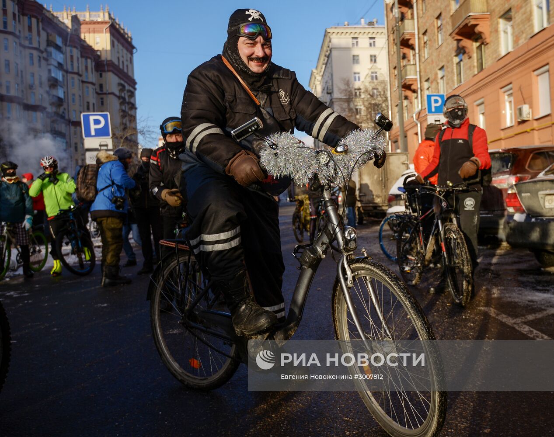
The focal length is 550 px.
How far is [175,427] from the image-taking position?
2.82 meters

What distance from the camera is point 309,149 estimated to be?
8.59ft

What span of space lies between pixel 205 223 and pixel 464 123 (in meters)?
4.15

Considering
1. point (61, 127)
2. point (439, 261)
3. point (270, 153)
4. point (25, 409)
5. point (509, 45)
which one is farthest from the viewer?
point (61, 127)

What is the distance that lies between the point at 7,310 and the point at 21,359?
242 centimetres

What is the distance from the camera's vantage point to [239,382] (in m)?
3.47

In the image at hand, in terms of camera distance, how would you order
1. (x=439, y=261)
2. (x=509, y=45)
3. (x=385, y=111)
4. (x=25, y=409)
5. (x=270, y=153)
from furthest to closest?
(x=385, y=111) → (x=509, y=45) → (x=439, y=261) → (x=25, y=409) → (x=270, y=153)

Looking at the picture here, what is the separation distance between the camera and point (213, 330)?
3.14m

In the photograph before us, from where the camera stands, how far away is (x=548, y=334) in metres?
4.12

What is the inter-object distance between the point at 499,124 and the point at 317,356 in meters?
21.3

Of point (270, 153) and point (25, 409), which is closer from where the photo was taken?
point (270, 153)

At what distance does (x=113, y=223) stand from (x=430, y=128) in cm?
465

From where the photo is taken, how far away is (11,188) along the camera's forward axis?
362 inches

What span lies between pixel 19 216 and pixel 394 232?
20.8ft

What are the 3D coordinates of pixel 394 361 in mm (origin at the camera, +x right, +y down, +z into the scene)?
(529, 644, 2473)

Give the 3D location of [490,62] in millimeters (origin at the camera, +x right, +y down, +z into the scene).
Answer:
(9134, -6673, 23453)

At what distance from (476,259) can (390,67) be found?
37.4m

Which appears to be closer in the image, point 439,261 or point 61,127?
point 439,261

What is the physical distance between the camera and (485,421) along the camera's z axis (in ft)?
8.85

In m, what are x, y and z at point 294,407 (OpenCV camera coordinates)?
(0.10, 1.03, 2.98)

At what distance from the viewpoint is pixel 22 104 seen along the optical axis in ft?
213

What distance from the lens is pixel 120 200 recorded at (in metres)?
7.53

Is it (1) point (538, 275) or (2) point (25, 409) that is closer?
(2) point (25, 409)
